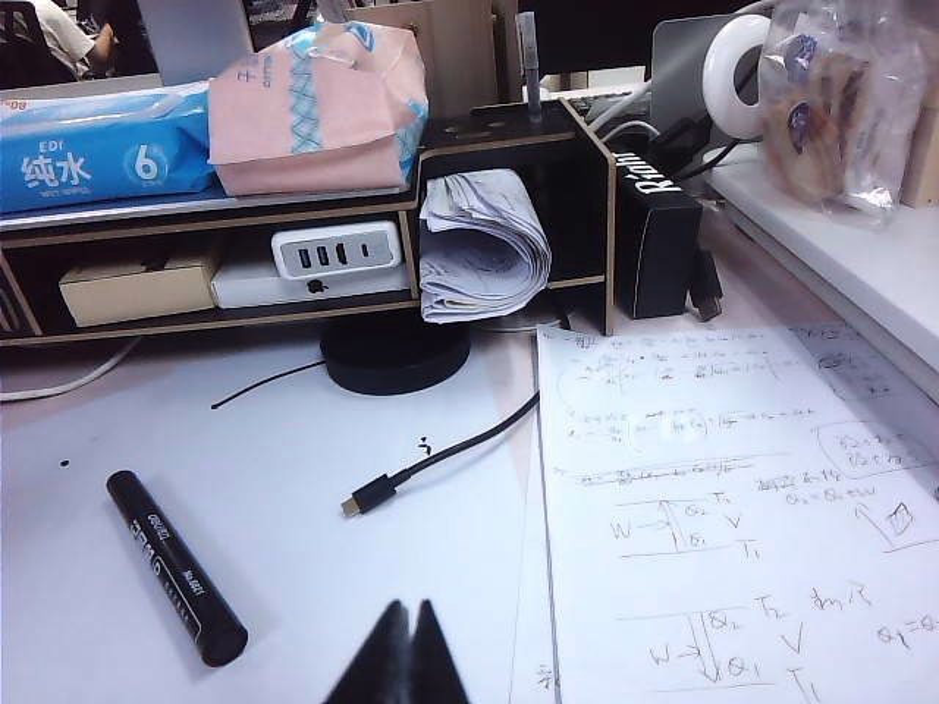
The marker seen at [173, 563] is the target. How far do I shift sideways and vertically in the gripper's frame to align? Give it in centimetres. Move the gripper 12.3 centimeters to the left and 14.5 centimeters down.
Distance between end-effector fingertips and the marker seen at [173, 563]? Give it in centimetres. The marker seen at [173, 563] is 23.1 centimeters away.
